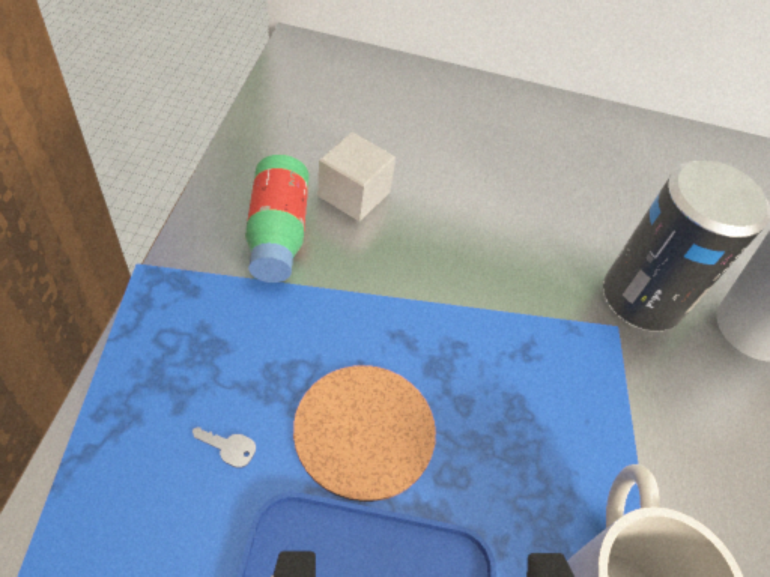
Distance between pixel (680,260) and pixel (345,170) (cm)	24.8 centimeters
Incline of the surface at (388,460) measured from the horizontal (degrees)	0 degrees
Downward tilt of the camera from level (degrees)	54 degrees
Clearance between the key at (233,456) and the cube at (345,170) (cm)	20.0 centimeters
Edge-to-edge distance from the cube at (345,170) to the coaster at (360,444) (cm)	13.4 centimeters
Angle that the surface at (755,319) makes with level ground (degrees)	83 degrees
